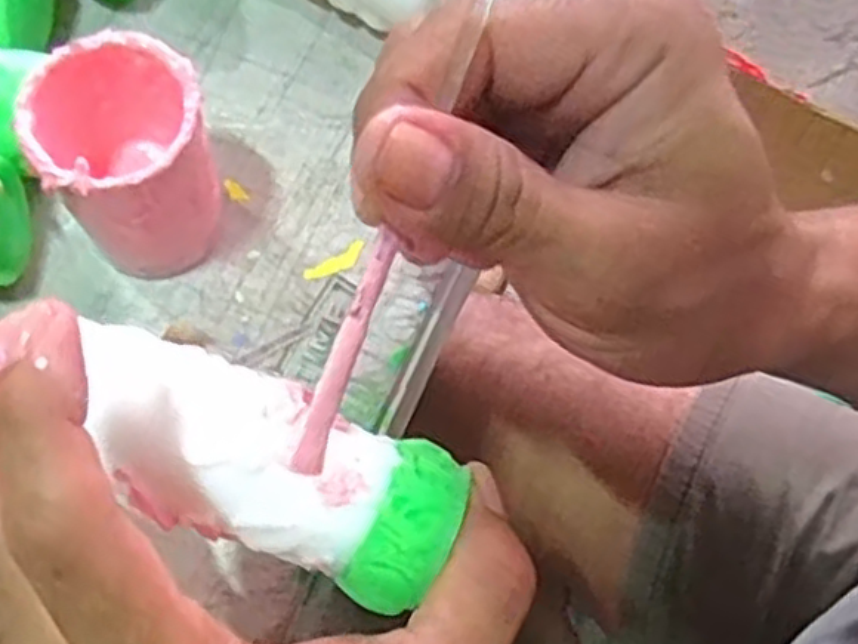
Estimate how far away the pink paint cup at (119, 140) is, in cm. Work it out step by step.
Edge pixels: (127, 30), (128, 275)
Physical size ≈ 7.5 cm
Apparent size = sqrt((128 - 127)^2 + (275 - 30)^2) = 245 px
Focal length ≈ 930 px
Depth = focal length * physical size / apparent size = 930 * 7.5 / 245 = 28.5 cm
